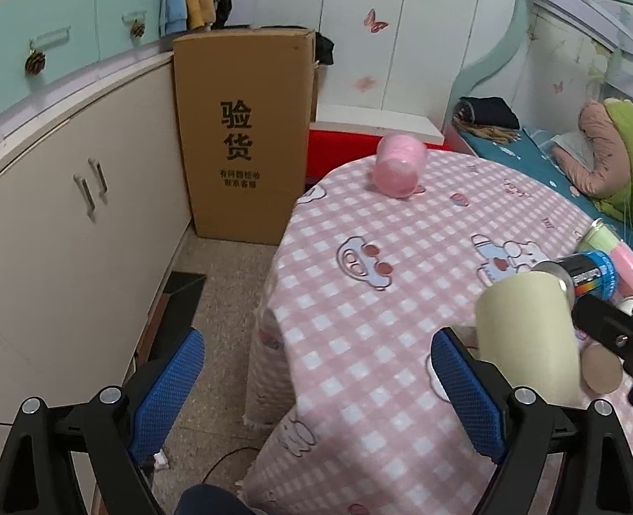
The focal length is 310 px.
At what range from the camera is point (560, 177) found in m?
1.201

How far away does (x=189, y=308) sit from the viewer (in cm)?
104.1

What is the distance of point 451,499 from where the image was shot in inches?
5.57

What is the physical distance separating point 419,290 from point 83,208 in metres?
0.681

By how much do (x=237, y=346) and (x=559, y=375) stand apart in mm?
939

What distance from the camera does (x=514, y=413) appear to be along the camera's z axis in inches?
2.56

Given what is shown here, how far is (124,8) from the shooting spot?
55.7cm

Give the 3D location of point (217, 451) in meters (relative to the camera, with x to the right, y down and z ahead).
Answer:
(-0.274, 0.539, 0.717)

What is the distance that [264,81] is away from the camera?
2.751ft

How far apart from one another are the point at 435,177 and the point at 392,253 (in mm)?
191

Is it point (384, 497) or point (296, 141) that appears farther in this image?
point (296, 141)

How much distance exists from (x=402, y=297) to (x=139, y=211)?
2.724 feet

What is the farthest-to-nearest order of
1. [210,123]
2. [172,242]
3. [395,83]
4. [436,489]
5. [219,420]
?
1. [395,83]
2. [172,242]
3. [210,123]
4. [219,420]
5. [436,489]

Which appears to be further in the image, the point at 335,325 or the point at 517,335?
the point at 335,325

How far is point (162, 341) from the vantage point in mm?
939

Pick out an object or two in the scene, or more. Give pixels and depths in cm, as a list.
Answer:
- cardboard box (242, 130): 96.4 cm

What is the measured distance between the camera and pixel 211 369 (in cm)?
89.3

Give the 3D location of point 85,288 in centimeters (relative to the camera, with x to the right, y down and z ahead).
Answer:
(-53.4, 7.7, 57.9)
